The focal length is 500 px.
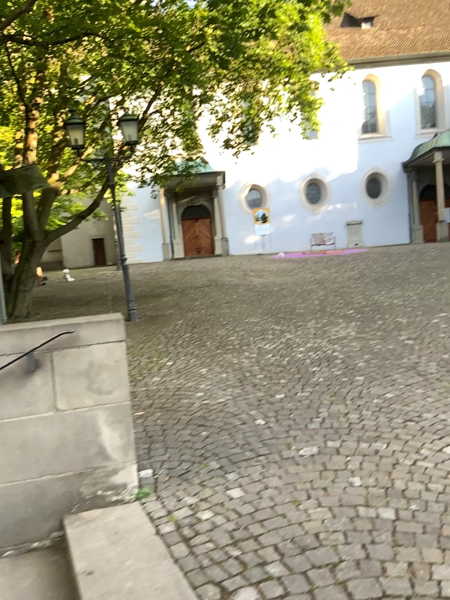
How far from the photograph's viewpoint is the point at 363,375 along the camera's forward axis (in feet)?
14.0

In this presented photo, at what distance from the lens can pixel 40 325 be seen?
8.16ft

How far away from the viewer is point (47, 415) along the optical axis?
8.00ft

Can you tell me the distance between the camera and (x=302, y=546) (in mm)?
1967

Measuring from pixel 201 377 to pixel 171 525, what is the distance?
97.0 inches

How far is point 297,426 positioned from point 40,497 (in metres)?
1.61

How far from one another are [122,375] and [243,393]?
172cm

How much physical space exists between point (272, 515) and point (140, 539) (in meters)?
0.57

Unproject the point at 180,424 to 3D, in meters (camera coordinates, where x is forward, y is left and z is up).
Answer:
(3.50, 0.30, -0.92)

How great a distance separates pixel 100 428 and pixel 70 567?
2.01 ft

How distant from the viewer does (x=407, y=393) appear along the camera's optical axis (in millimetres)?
3674

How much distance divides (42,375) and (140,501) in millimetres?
783

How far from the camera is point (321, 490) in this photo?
240 centimetres

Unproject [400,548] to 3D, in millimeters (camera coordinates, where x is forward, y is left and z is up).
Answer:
(1905, -673, -971)

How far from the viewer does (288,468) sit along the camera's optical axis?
2660 mm

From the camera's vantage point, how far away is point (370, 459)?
2676 millimetres

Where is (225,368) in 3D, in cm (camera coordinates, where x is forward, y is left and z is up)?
(490, -1, -73)

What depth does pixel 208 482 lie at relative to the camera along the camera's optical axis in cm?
258
